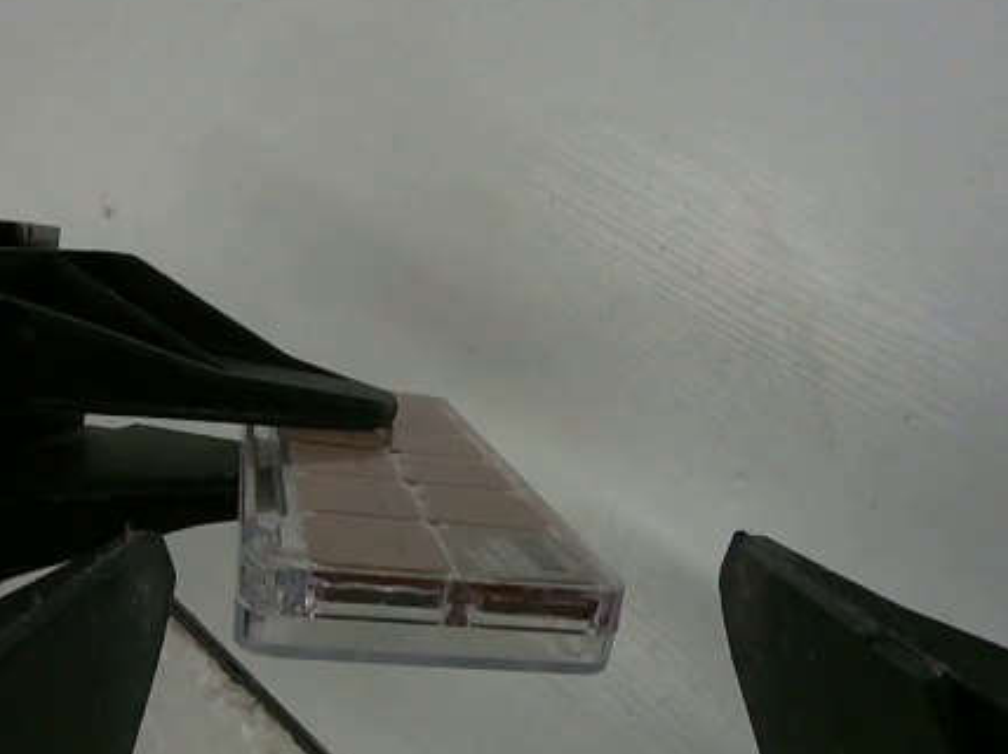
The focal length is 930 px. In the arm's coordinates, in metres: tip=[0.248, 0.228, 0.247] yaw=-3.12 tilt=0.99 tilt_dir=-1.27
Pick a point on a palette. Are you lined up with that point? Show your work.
Palette: at (426, 543)
Spot straight below the gripper: (441, 541)
Offset right in the picture ≈ 0.007 m
Offset up in the picture ≈ 0.001 m
Picture right, in the arm's axes = (cos(yaw), sin(yaw)) = (cos(-3.12), sin(-3.12)) = (-1.000, -0.022)
Picture up, in the arm's axes = (-sin(yaw), cos(yaw)) = (0.022, -1.000)
Move = offset right * picture right + offset up * picture up = 0.007 * (-1.000, -0.022) + 0.001 * (0.022, -1.000) = (-0.007, -0.001) m
Target = tip + move = (0.248, 0.228) + (-0.007, -0.001) = (0.241, 0.227) m
Length of the move = sqrt((-0.007)^2 + (-0.001)^2) = 0.007 m
Lined up (within 0.02 m)? 0.007 < 0.02, so yes
